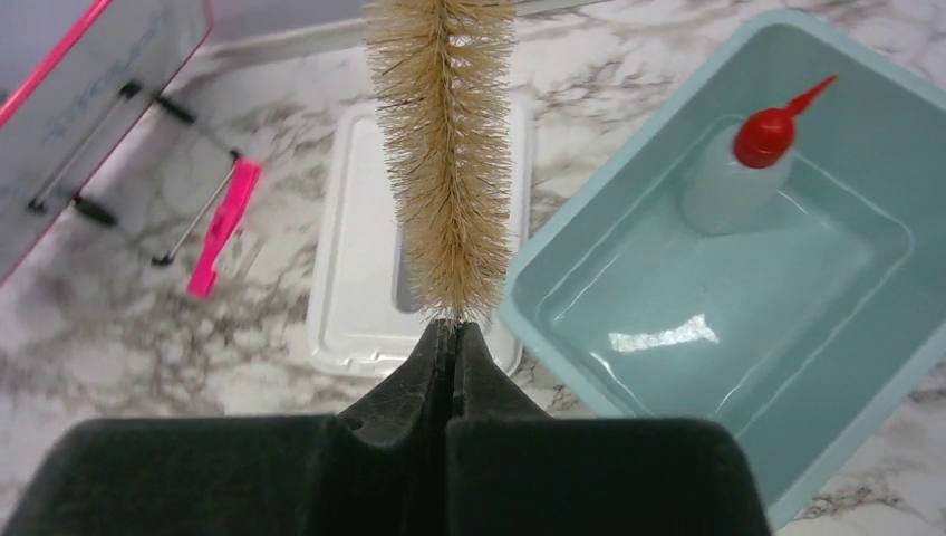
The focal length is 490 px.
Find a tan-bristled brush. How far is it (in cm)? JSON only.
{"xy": [438, 39], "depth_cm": 10.5}
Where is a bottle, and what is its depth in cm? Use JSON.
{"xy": [743, 166], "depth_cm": 33.7}
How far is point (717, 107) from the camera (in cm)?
35.8
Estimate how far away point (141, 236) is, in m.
0.559
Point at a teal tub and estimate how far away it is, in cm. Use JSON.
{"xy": [763, 329], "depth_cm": 41.0}
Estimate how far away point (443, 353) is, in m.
0.115
